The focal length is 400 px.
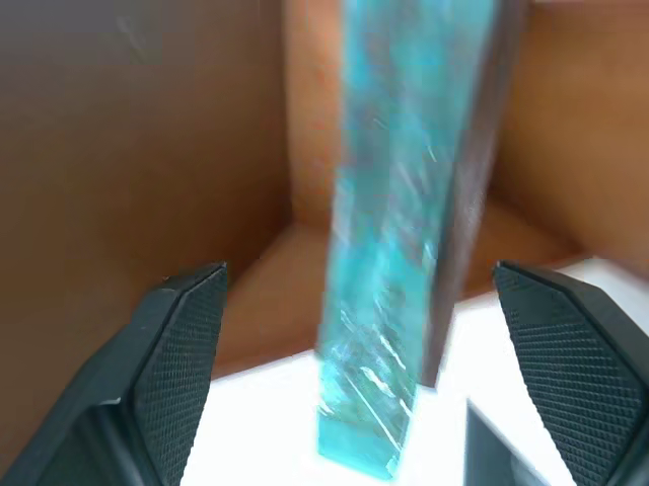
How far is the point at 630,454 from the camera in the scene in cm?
6.3

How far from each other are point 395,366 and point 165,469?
0.060 metres

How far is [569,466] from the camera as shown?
0.252 feet

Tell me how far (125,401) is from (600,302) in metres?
0.086

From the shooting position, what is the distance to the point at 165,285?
90mm

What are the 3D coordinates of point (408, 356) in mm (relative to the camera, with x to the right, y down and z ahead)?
(21, 28, 101)

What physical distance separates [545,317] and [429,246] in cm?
2.9

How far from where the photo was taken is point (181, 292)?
0.262ft

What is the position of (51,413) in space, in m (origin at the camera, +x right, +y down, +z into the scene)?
(-0.042, 0.026, 0.061)

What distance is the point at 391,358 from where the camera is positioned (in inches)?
4.22

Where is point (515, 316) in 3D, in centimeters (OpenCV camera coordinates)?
(4.8, 1.8, 9.9)

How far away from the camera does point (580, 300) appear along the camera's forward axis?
0.250 ft

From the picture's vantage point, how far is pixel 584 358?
0.071 m

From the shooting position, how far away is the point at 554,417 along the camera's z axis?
80 millimetres

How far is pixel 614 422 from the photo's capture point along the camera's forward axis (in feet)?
0.213
